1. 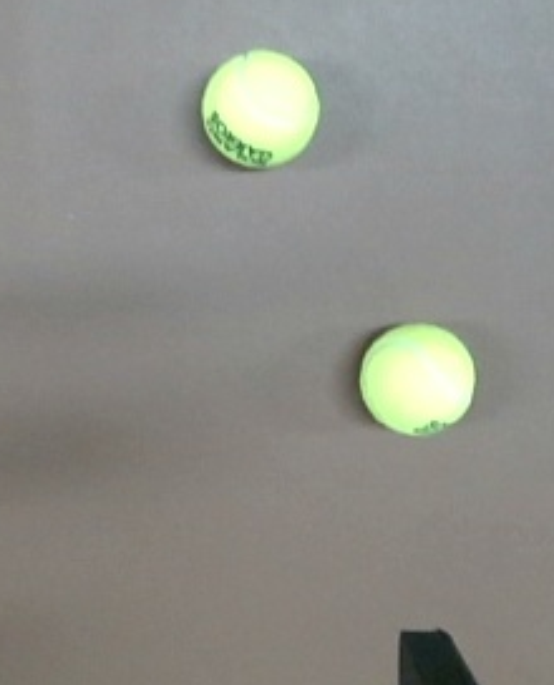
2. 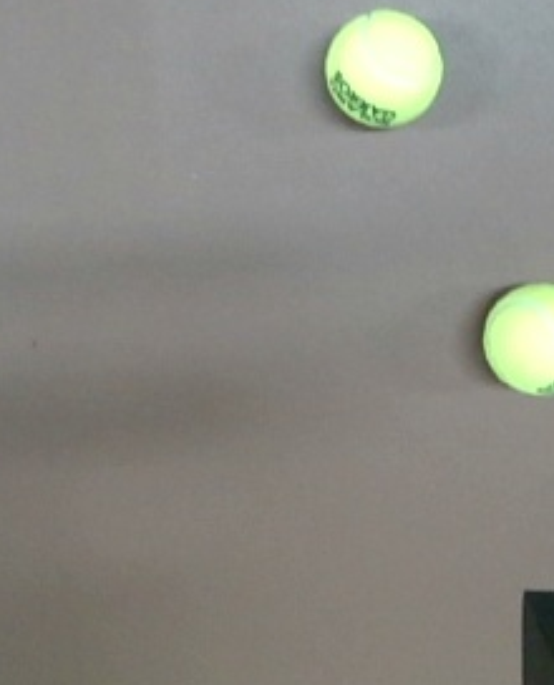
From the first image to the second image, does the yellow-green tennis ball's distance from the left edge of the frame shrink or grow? Grow.
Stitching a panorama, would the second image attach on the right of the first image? No.
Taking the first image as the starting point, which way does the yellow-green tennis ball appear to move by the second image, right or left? Right.
